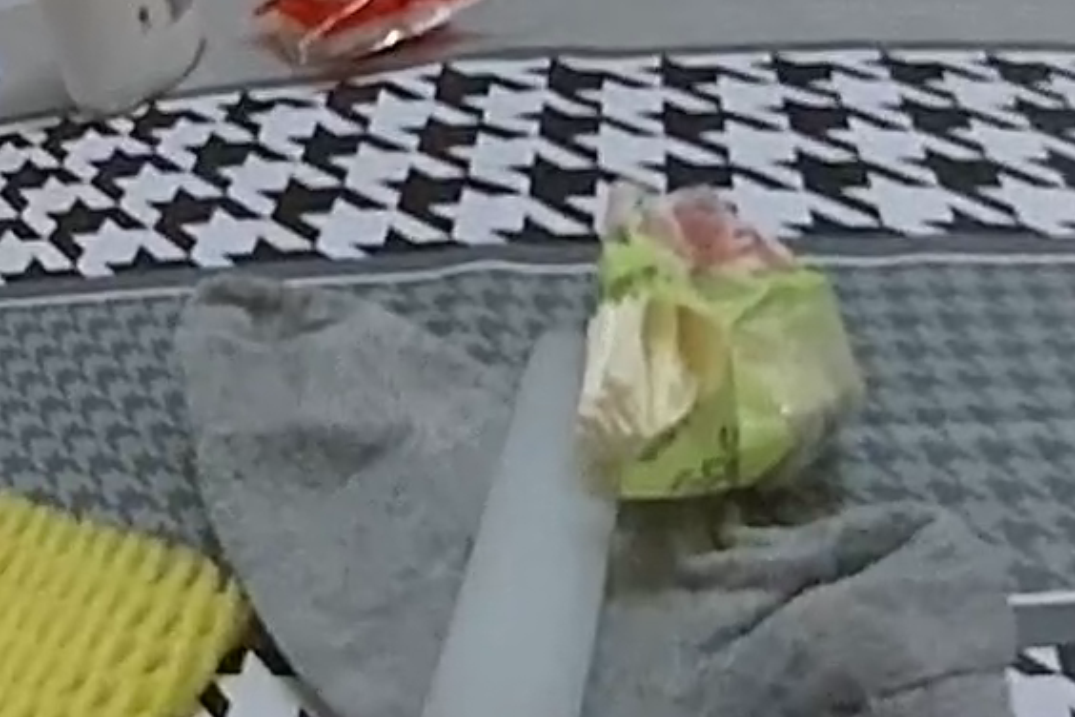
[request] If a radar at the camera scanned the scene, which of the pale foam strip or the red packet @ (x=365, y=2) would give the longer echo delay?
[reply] the red packet
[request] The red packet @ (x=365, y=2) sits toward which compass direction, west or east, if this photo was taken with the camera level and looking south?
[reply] east
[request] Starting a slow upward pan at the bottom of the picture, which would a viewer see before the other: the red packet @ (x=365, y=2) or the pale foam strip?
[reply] the pale foam strip
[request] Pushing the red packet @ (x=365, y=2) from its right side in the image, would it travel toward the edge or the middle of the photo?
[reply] the edge
